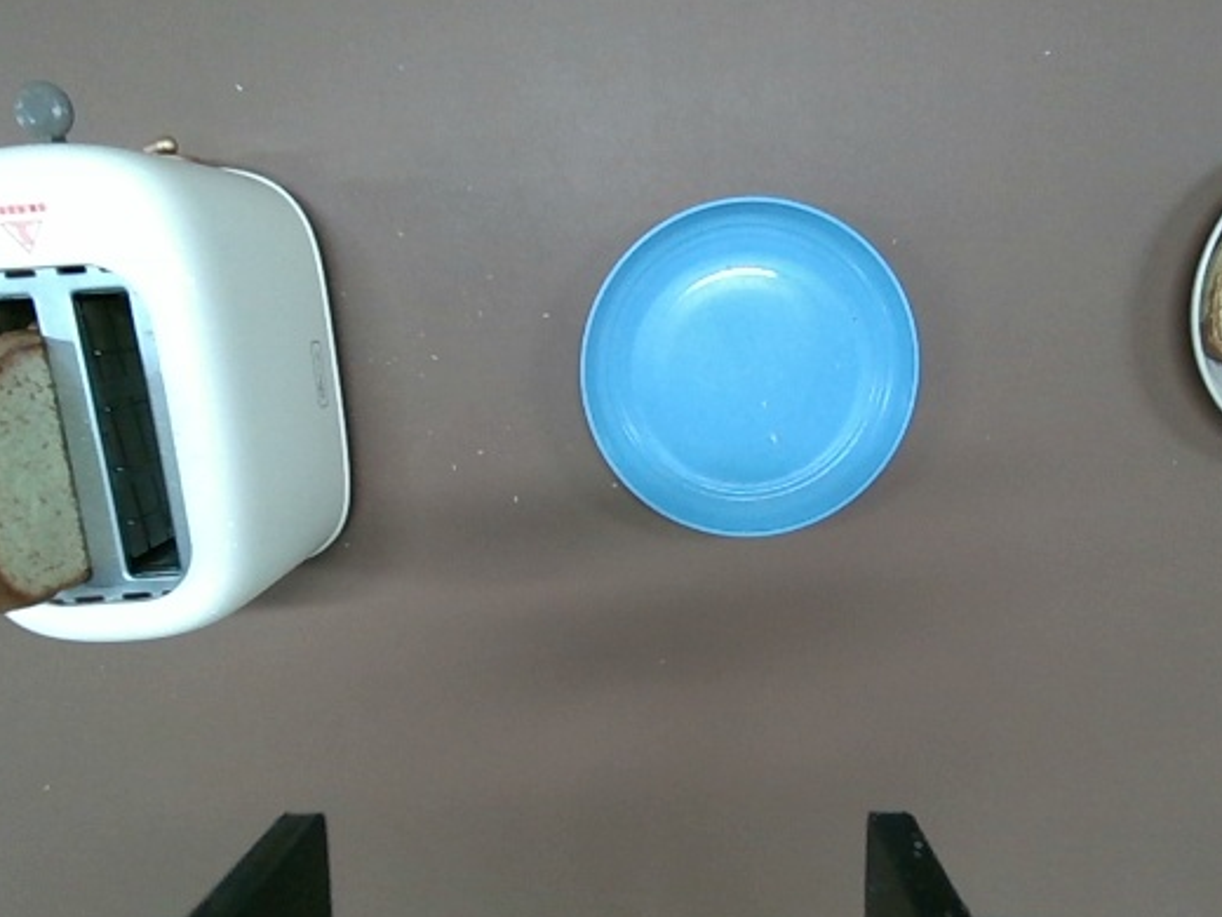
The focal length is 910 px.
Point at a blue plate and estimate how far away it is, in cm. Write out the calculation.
Location: (753, 335)
Edge pixels: (581, 366), (917, 366)
Apparent size = 917 - 581 = 336 px
True size ≈ 19.8 cm
Distance from the camera = focal length * true size / apparent size = 910 * 19.8 / 336 = 53.6 cm
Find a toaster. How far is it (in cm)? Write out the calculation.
Location: (168, 278)
Edge pixels: (88, 148), (179, 631)
Apparent size = sqrt((179 - 88)^2 + (631 - 148)^2) = 491 px
True size ≈ 21.2 cm
Distance from the camera = focal length * true size / apparent size = 910 * 21.2 / 491 = 39.3 cm
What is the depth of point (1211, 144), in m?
0.531
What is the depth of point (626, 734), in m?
0.607
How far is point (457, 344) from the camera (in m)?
0.550
